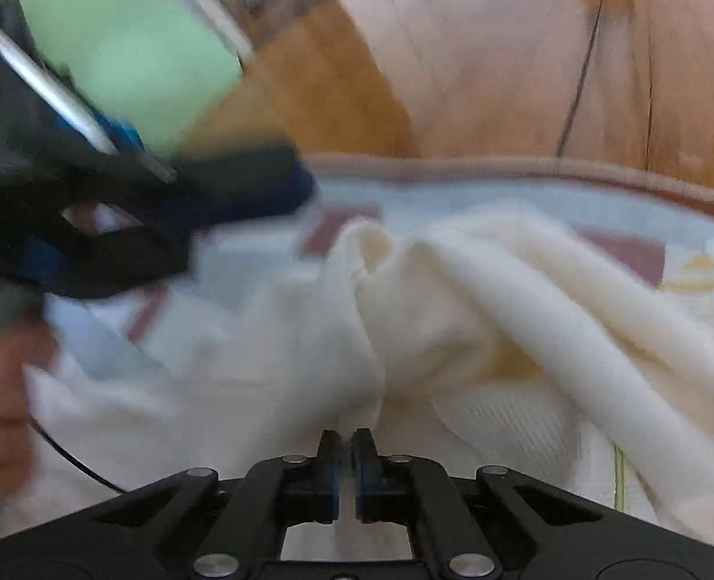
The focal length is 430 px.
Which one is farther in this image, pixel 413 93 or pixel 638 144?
pixel 413 93

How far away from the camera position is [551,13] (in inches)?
19.40

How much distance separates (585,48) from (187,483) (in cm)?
54.4

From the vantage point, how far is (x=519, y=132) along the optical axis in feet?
1.150

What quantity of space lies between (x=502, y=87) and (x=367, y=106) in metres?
0.173

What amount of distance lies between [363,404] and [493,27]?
604 mm

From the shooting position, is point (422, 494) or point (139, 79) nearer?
point (422, 494)

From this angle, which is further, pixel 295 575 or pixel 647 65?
pixel 647 65

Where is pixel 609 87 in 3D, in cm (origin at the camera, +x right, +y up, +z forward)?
(24.1, 20.1, 33.8)

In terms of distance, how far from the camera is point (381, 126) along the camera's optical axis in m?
0.462

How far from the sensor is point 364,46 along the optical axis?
690 mm

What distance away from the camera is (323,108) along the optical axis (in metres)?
0.576

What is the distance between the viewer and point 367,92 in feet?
1.784

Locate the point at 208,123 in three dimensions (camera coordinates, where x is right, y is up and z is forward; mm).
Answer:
(-308, 358, 842)

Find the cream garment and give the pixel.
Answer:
(552, 312)

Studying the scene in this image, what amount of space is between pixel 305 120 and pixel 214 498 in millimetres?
573

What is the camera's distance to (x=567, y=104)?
1.143ft

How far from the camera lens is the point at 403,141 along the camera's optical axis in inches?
16.61
